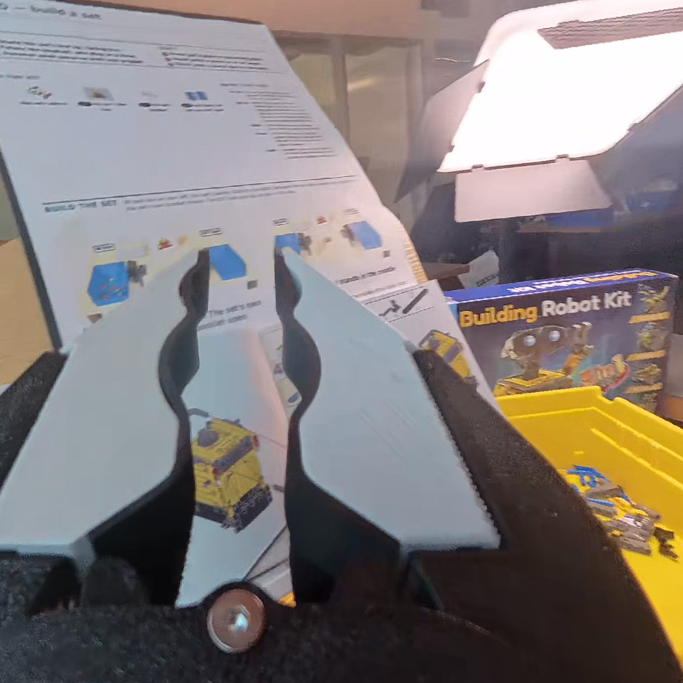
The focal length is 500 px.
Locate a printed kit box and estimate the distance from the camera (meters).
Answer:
[569, 329], 0.640 meters

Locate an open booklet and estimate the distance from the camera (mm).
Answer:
[229,438], 271 mm

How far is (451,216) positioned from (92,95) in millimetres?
480

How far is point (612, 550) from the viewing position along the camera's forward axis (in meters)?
0.073

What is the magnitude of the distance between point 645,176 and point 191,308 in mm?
728

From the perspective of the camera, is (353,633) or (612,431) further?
(612,431)

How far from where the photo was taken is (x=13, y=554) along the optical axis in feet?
0.189

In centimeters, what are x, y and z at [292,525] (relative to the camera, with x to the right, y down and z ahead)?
(-0.9, 3.0, 8.3)

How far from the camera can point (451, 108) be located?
493mm

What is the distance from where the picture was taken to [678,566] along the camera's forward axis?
0.518 metres

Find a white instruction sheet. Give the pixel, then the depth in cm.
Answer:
(152, 124), 33.1 cm

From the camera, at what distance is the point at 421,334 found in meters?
0.406

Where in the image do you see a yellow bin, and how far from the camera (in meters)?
[659,502], 0.581 meters

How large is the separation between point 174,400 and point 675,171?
74.9 cm

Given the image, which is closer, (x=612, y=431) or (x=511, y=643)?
(x=511, y=643)

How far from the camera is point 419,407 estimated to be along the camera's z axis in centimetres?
8.9

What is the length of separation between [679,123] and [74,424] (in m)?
0.706

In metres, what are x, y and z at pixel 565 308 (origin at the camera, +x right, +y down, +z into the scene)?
(0.249, -0.043, 0.631)

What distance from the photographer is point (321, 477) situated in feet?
0.244

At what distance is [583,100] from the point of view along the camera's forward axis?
54.9cm
